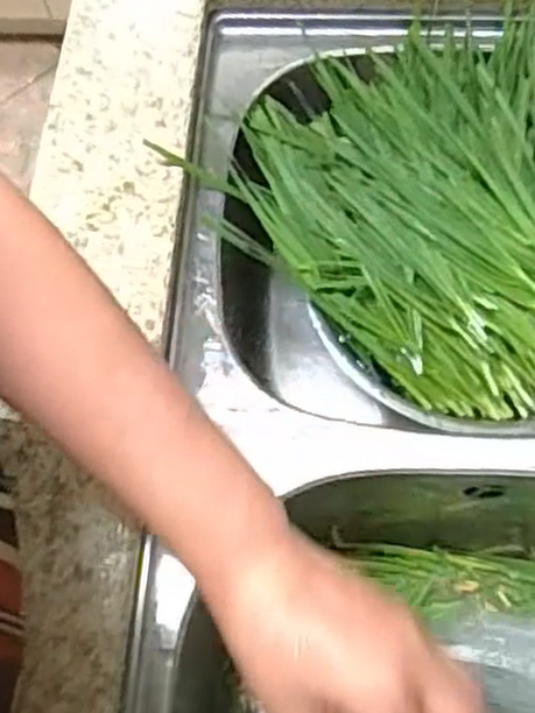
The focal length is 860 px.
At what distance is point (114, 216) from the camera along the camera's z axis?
563 mm

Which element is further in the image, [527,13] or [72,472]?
[527,13]

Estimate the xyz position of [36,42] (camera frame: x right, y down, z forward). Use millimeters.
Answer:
(-444, -608, 1596)

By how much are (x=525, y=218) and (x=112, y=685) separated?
15.92 inches

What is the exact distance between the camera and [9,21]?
1.54 m

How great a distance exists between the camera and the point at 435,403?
60.5 centimetres

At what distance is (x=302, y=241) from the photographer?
2.000ft

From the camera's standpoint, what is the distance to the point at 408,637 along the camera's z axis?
379mm

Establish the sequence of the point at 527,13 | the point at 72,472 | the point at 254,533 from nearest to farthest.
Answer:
the point at 254,533 < the point at 72,472 < the point at 527,13

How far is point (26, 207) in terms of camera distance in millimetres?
364

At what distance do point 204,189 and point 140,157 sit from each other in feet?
0.16

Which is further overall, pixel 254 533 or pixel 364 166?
pixel 364 166

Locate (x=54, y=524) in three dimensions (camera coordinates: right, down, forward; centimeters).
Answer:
(-12.0, 9.2, 49.7)

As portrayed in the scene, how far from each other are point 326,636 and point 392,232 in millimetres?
324

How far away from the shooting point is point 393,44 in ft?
2.10

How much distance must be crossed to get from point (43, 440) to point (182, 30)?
1.041 feet

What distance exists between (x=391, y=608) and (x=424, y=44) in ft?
1.42

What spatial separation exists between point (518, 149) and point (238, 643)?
0.43m

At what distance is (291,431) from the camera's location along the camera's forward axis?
0.54m

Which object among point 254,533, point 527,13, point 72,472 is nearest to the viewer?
point 254,533

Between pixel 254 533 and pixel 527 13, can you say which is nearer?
pixel 254 533

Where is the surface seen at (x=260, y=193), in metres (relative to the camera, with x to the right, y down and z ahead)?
(-0.005, -0.119, 0.611)

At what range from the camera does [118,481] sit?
14.50 inches
